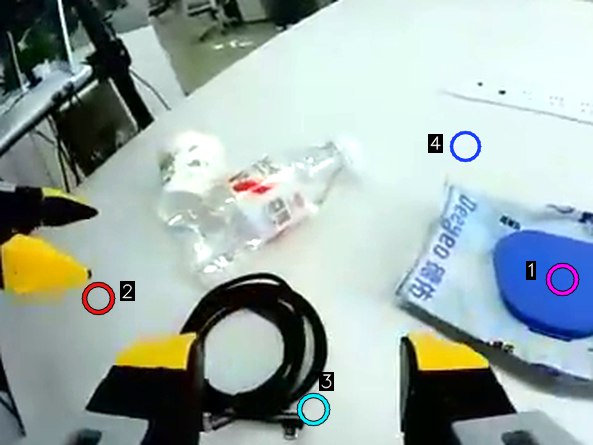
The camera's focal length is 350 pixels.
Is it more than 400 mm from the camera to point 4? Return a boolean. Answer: False
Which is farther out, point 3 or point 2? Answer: Point 2
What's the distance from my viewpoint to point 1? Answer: Around 175 mm
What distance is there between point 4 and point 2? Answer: Around 394 mm
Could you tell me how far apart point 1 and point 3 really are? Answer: Around 176 mm
